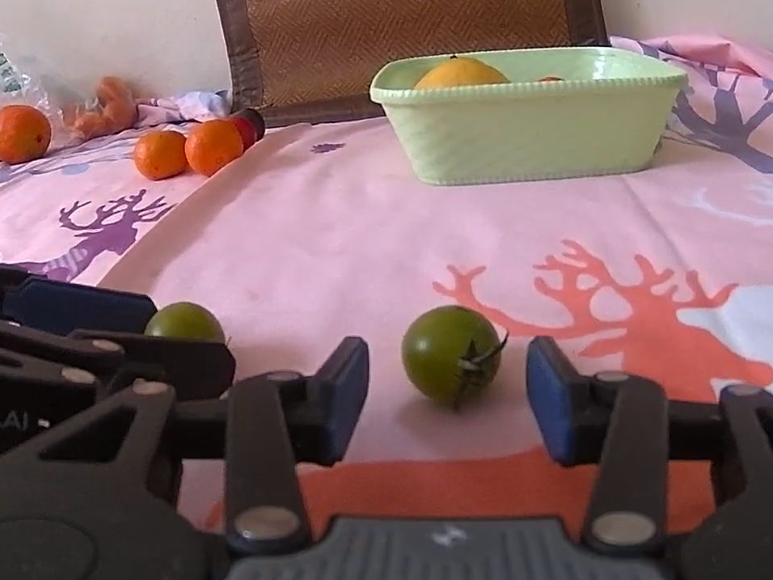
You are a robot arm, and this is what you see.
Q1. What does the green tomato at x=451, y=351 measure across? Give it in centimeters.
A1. Around 2.6 cm across.

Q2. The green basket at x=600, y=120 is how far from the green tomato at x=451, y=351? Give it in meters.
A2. Close to 0.178 m.

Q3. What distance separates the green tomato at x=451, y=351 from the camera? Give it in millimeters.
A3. I'd say 155 mm.

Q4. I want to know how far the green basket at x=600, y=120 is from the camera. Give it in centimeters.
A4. The depth is 29.4 cm.

